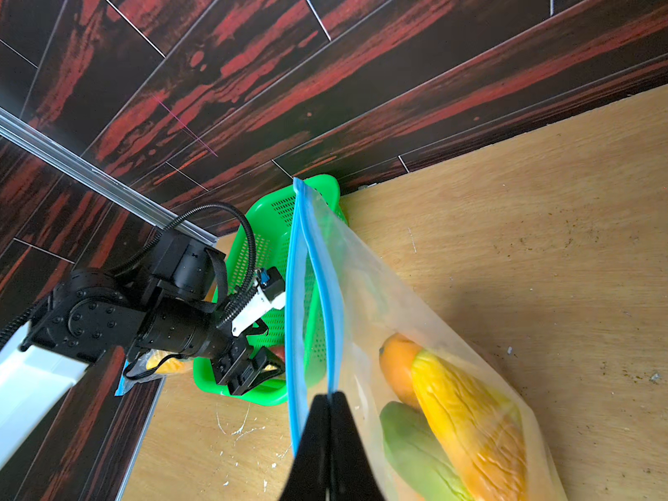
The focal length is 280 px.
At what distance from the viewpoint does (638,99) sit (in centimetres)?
37.6

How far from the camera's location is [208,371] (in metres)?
0.479

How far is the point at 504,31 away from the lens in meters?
0.339

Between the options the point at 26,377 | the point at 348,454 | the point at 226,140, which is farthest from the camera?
the point at 226,140

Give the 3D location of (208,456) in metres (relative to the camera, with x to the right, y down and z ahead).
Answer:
(-0.229, 0.349, 0.502)

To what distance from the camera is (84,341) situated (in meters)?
0.255

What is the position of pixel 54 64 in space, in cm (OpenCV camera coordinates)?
(-46.5, -28.8, 44.3)

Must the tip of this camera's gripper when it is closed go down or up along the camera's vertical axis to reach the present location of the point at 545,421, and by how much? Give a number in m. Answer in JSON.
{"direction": "down", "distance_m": 0.109}

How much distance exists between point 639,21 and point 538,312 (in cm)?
31.7

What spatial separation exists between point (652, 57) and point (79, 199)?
1.071 m

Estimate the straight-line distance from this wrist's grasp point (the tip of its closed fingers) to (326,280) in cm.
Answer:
4.2

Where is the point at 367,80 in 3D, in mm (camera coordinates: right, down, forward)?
(47, -230, 407)

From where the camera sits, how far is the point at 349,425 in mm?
78

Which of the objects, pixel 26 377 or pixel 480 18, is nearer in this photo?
pixel 26 377

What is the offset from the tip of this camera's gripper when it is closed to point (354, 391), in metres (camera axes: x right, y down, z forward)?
(0.013, 0.013, 0.039)

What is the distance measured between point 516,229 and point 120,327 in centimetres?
48.1

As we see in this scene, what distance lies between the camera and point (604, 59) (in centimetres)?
35.3

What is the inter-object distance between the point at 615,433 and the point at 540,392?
0.056m

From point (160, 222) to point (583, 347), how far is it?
0.940m

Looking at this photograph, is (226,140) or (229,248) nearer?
(226,140)

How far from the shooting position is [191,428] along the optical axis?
1.830 ft

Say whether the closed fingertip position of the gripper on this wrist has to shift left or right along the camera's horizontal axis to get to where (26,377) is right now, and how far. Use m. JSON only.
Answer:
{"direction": "left", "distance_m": 0.265}

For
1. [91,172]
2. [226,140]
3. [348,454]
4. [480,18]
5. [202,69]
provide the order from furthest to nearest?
1. [91,172]
2. [226,140]
3. [202,69]
4. [480,18]
5. [348,454]

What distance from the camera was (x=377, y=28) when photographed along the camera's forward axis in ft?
1.146

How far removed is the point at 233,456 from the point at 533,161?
0.645 m

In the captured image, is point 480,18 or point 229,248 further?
point 229,248

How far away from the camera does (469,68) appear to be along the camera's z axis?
0.379 m
